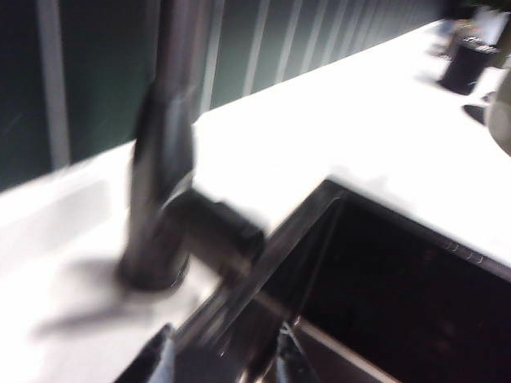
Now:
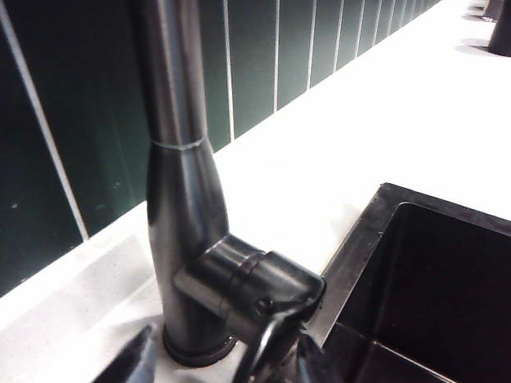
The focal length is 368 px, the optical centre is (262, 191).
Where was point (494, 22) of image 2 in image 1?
[449, 60]
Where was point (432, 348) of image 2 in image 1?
[345, 326]
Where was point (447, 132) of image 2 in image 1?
[388, 146]
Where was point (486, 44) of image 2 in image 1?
[440, 78]
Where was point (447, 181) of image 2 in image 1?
[379, 185]
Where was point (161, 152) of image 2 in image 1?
[155, 97]
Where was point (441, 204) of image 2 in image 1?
[369, 204]
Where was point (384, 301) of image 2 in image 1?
[312, 280]
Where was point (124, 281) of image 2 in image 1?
[89, 216]
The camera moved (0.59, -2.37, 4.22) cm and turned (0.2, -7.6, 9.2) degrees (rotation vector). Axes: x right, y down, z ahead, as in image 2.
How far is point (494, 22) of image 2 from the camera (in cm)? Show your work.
Same point in image 1: (449, 60)
Lens distortion: small
With the camera's turn undone = (449, 60) rotated by (-0.2, 7.6, -9.2) degrees = (489, 17)
Shift in x = 489 - 494 = -5 px, too small to triangulate
Depth by eye ≈ 94.6 cm
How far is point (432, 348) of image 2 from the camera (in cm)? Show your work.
Same point in image 1: (345, 326)
Lens distortion: small
With the camera's turn undone = (345, 326) rotated by (-0.2, 7.6, -9.2) degrees = (420, 314)
Shift in y = 314 - 348 = -34 px
Pixels from centre = 314 - 191 = 123 px
Depth = (focal length · move down - pixels from centre · move ahead) / shift = (368 · (-2.37) - 123 · 4.22) / (-34) = (-872.16 - 519.06) / (-34) = -1391.22 / (-34) = 40.9 cm
